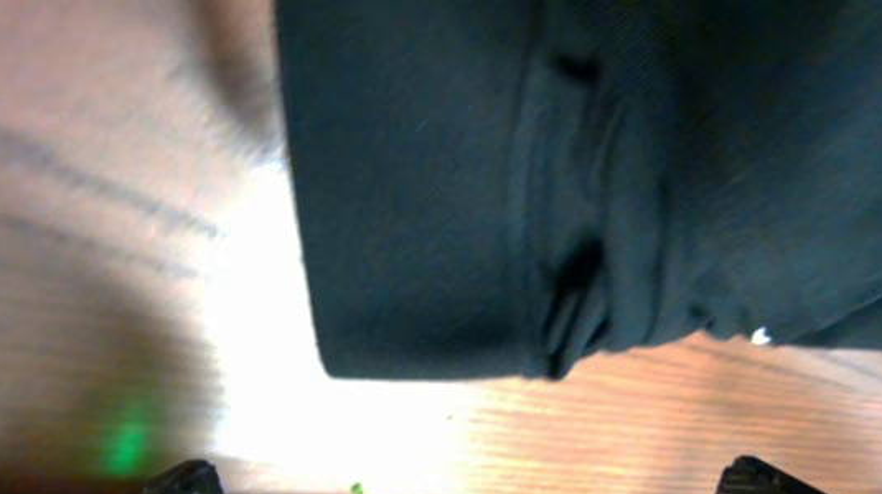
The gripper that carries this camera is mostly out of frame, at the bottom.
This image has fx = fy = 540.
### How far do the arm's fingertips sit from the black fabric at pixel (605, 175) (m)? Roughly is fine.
The gap is 0.10 metres.

